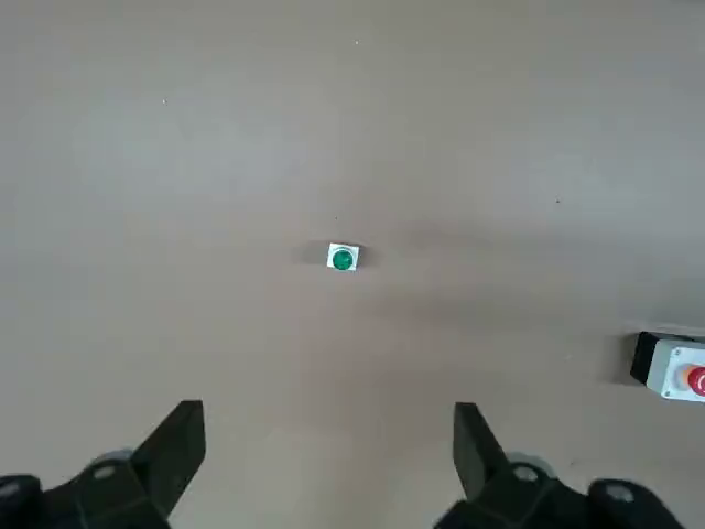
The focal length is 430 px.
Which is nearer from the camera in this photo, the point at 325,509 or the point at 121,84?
the point at 121,84

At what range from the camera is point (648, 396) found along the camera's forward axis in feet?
2.049

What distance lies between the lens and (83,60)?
53.6 cm

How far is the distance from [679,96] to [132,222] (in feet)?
2.419

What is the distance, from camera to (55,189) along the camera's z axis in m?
0.564

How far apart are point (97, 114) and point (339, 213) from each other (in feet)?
1.109

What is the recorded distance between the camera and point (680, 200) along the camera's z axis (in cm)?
57.3

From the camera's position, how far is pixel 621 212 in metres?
0.575

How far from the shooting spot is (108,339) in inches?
23.72

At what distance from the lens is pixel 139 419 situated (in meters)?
0.625

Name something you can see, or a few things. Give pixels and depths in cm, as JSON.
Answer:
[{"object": "green switch", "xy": [343, 257], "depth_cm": 51.4}]

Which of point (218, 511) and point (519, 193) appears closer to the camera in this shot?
point (519, 193)

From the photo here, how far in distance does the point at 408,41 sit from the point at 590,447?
63.6 cm

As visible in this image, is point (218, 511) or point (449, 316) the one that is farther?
point (218, 511)

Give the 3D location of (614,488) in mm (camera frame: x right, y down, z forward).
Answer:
(55, 46, 90)

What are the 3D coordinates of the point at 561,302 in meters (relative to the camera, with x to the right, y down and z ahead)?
(0.291, 0.045, 0.598)

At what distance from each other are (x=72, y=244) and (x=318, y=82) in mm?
398

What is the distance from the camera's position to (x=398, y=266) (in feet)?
1.925
